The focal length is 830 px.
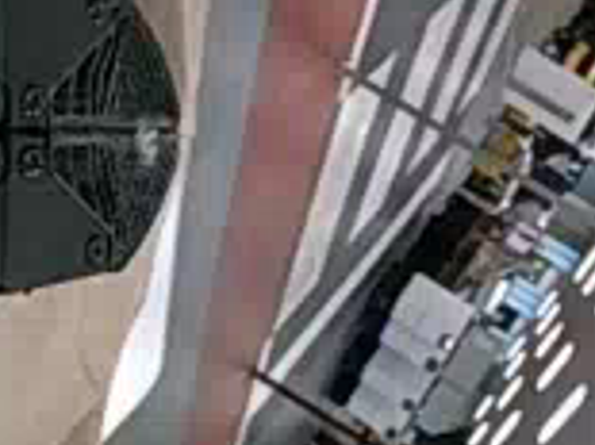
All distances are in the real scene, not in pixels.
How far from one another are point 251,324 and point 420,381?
16.074 feet

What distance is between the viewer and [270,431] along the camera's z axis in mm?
8487

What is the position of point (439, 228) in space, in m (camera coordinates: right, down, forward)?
(1.811, 0.075, 10.443)

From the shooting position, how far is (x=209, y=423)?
229.93 inches

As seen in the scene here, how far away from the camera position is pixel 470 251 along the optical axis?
1070.4cm

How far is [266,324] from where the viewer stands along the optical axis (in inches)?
223.39

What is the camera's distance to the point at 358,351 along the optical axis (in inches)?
405.42

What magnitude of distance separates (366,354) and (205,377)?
5.489m

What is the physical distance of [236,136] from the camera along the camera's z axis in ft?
10.638

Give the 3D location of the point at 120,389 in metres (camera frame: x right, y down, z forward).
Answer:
(-0.187, 0.181, 0.995)

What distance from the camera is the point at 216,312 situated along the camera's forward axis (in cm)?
447.0

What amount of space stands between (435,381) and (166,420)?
550.6 cm

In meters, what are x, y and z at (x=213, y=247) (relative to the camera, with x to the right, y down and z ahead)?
(-0.345, 0.100, 3.793)

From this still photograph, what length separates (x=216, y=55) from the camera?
8.783 ft

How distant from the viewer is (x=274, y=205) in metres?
4.258
